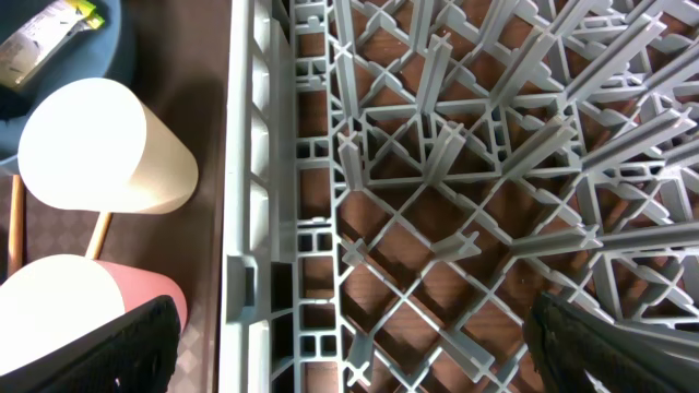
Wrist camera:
Input: Tell me the distance from the viewpoint to the surface at (675, 149). Use a full sentence.
Output: The surface at (675, 149) lies at roughly 0.226 m from the camera.
Input: how far away is the surface at (45, 92) from the camera in this shot
Use a full sentence.
Output: In this image, the depth of the surface at (45, 92) is roughly 0.294 m.
Input: Compared with the surface at (570, 348), is the surface at (563, 284) closer to the camera?
Output: no
Input: From where this photo was taken, how far away is the surface at (58, 335)? Use a full sentence.
Output: From the lens, the surface at (58, 335) is about 0.174 m away.
Input: closer to camera: the surface at (630, 49) or the surface at (37, 235)? Use a full sentence.
Output: The surface at (630, 49) and the surface at (37, 235) differ in depth, and the closer of them is the surface at (630, 49).
Input: Distance between the surface at (675, 149) and the surface at (570, 348) please
Use a full sentence.
Output: Measured in 3D, the distance from the surface at (675, 149) to the surface at (570, 348) is 0.234 m.
Input: What is the distance between the surface at (37, 235) and the surface at (563, 284), measured point to point? Use a full sentence.
Output: The surface at (37, 235) and the surface at (563, 284) are 0.389 m apart.
Input: Please give distance of the surface at (45, 92) from the surface at (630, 49). Use a full sentence.
Output: The direct distance between the surface at (45, 92) and the surface at (630, 49) works out to 0.421 m.
